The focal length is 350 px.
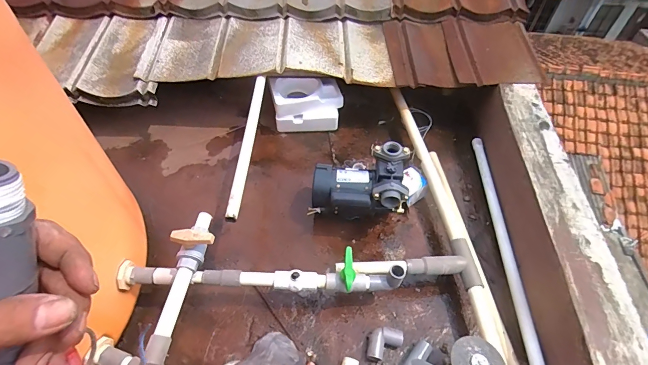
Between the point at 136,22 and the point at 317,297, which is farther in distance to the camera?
the point at 136,22

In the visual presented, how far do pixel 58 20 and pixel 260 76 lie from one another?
812 millimetres

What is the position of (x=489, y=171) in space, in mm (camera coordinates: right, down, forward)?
(481, -31, 1013)

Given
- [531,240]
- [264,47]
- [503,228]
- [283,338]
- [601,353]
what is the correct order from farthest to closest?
[264,47] → [503,228] → [531,240] → [601,353] → [283,338]

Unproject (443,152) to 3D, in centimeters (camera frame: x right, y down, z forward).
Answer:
(38.8, -9.8, 113.3)

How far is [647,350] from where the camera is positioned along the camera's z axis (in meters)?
0.579

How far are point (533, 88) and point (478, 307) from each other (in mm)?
695

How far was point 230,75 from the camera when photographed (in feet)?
3.392

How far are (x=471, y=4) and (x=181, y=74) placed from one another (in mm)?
1029

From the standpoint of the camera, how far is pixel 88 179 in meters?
0.662

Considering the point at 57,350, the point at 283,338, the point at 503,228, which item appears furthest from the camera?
the point at 503,228

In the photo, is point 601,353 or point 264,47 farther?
point 264,47

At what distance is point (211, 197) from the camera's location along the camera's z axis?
39.76 inches

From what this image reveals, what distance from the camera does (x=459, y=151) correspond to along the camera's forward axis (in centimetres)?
112.3

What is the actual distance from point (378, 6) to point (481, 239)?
847mm

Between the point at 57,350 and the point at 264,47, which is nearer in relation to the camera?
the point at 57,350

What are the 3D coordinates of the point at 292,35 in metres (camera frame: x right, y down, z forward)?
(-0.103, -0.484, 1.151)

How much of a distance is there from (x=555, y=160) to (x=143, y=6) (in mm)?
1389

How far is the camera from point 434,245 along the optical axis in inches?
35.27

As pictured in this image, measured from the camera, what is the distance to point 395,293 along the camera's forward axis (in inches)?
32.08

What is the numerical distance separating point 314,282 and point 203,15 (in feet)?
3.323

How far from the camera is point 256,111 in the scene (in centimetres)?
94.3

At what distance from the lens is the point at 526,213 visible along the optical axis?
806 mm
